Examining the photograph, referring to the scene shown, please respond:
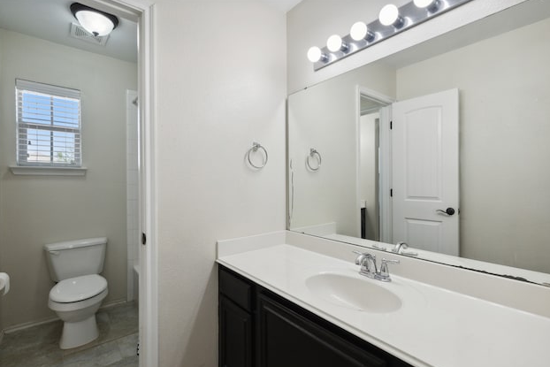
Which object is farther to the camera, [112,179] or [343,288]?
[112,179]

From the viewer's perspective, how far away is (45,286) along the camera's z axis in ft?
7.24

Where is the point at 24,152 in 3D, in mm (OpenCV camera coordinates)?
(-2057, -253, 2118)

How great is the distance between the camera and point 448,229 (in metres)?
1.08

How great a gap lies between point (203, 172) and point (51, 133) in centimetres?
179

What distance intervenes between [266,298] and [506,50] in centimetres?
133

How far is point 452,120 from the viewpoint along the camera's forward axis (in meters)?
1.06

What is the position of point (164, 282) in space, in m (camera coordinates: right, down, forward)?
(-0.57, 0.51, 1.32)

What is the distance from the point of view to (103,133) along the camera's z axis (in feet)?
8.05

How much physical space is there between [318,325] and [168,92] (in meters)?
1.27

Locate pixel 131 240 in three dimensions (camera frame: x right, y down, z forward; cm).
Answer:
(-144, 58, 257)

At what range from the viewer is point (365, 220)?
54.3 inches

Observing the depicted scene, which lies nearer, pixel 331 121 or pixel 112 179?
pixel 331 121

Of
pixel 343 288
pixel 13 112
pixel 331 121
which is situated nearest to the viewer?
pixel 343 288

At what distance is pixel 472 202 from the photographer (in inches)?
40.2

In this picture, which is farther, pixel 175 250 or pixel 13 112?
pixel 13 112

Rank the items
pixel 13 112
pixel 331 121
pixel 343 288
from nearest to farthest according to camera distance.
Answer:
pixel 343 288 < pixel 331 121 < pixel 13 112

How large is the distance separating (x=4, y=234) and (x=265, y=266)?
2207 millimetres

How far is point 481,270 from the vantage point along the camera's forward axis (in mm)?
965

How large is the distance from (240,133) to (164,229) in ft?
2.27

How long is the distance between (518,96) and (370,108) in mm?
570

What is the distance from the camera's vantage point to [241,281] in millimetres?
1267

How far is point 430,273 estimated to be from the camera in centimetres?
108
